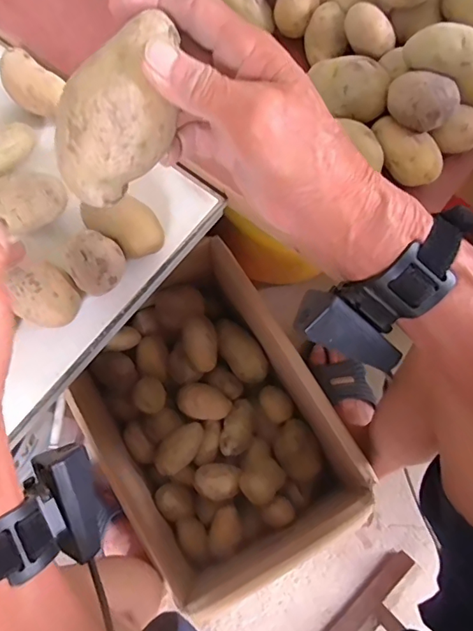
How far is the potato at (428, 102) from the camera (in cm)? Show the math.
Edge pixels: (386, 102), (460, 102)
Actual size ≈ 7.1 cm
Size in the image = 460 - 386 = 74 px
Focal length ≈ 470 px
Distance = focal length × actual size / size in the image = 470 × 7.1 / 74 = 45.1 cm
